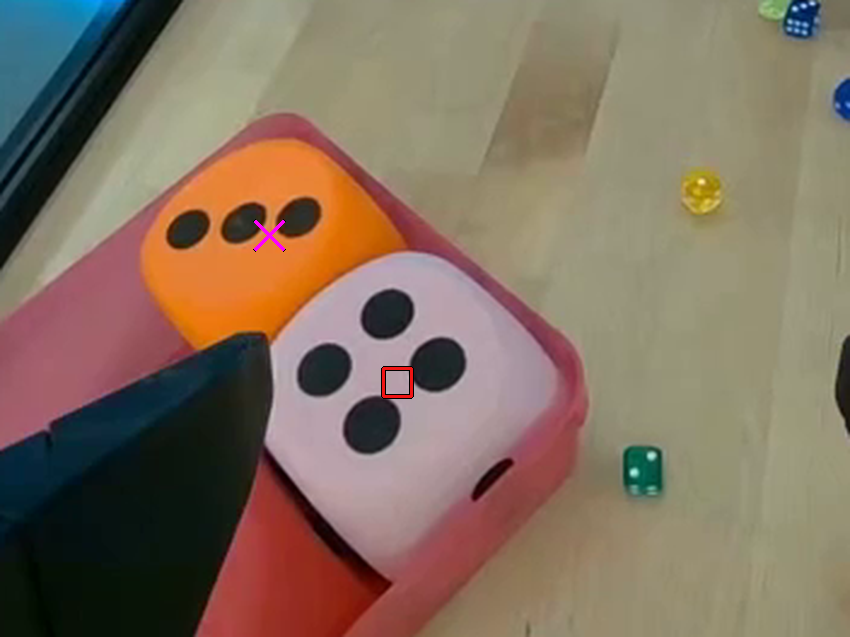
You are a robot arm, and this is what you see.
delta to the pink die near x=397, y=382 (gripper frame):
Left by 3cm, then down by 7cm, then forward by 11cm
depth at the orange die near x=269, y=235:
28cm
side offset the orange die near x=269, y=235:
Left by 9cm
